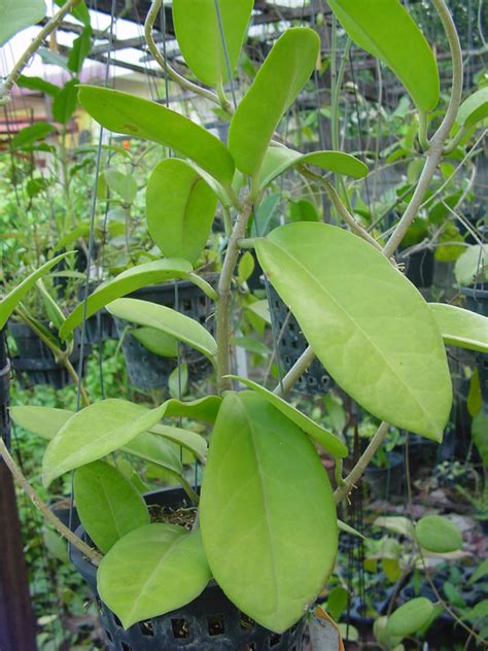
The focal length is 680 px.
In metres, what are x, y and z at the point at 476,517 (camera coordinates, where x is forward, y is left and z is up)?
(1.66, -0.56, -0.47)

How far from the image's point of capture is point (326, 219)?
1832 millimetres

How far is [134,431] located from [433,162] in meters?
0.32

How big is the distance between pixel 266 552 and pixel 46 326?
79cm

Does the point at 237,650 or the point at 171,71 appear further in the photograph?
the point at 171,71

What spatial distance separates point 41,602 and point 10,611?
67 cm

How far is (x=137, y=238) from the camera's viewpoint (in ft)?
4.65

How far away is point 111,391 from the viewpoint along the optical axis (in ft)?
7.07

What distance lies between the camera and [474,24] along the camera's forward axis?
2.22 metres

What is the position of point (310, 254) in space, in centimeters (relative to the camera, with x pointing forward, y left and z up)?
(47, -5, 5)

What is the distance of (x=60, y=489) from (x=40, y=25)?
134 cm

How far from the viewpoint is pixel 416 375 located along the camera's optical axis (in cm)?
40

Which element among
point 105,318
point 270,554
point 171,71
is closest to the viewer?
point 270,554

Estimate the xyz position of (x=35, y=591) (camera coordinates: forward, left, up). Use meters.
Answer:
(1.83, 0.56, -0.71)

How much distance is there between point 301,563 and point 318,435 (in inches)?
3.2

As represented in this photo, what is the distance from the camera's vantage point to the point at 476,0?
6.26 ft

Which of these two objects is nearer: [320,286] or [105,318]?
[320,286]

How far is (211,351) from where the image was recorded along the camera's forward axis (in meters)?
0.61

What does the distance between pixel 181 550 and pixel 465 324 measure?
0.27 meters

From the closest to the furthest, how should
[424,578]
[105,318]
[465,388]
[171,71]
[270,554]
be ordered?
[270,554]
[171,71]
[105,318]
[424,578]
[465,388]

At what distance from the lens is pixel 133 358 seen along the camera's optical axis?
1.11 m

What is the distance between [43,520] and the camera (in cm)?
195

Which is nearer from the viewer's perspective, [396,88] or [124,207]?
[124,207]
